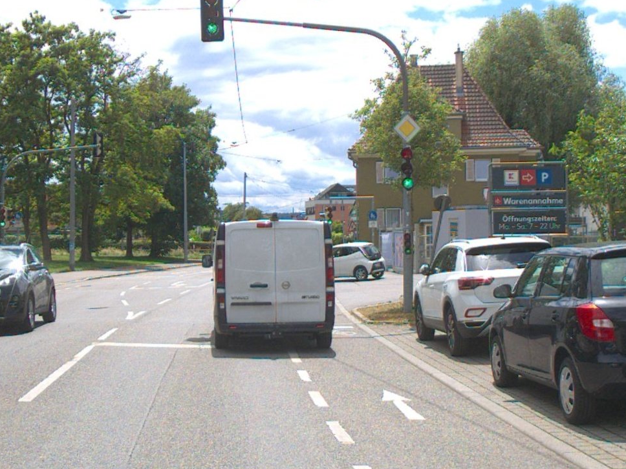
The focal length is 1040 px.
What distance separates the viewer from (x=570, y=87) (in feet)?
247

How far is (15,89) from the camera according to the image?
235 feet

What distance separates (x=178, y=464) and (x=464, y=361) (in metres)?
7.30

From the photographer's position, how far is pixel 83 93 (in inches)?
2737

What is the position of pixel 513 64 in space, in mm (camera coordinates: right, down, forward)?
(14041, -11377, 74852)

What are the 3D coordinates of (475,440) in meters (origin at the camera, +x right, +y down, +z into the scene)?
(1.30, 1.59, 8.53)

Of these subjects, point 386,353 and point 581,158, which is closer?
point 386,353

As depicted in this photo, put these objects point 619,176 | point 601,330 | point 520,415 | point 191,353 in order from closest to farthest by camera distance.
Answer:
point 601,330
point 520,415
point 191,353
point 619,176

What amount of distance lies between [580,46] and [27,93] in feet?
134

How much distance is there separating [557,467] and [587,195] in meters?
16.4

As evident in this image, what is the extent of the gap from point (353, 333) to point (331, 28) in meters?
6.07

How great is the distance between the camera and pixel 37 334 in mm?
18541

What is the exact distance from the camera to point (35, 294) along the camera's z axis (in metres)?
19.4

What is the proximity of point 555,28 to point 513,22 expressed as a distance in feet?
14.2

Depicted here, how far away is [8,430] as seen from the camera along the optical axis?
8556mm

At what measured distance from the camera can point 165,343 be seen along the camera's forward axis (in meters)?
16.8

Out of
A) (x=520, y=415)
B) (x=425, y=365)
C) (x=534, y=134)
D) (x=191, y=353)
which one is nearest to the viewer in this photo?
(x=520, y=415)

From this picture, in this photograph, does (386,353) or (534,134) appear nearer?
(386,353)

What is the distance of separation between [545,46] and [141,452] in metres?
71.4

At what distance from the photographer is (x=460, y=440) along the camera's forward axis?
337 inches

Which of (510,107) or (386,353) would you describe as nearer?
(386,353)

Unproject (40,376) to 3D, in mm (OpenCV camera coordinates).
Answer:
(-3239, 1605, 12193)

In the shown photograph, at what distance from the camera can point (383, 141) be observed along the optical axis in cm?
2277
